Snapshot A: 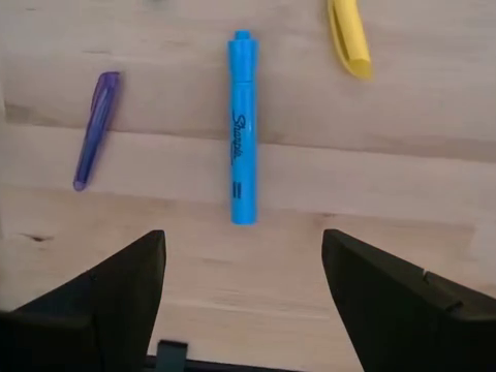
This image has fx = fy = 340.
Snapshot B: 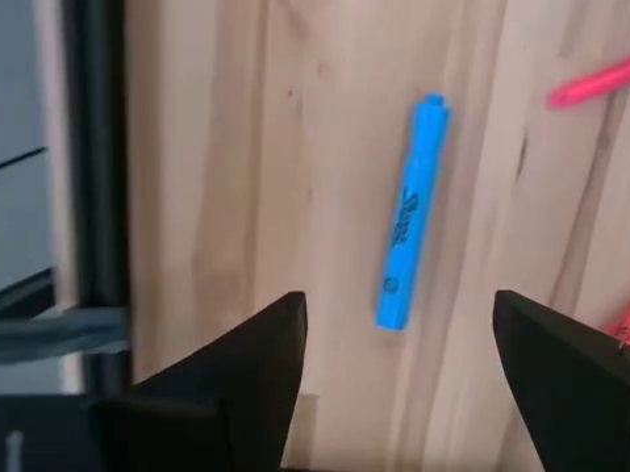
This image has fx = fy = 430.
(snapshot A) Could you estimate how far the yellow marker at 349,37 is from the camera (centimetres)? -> 19.3 centimeters
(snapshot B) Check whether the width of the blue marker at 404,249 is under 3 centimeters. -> Yes
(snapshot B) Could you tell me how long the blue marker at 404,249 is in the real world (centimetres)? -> 12.1 centimeters
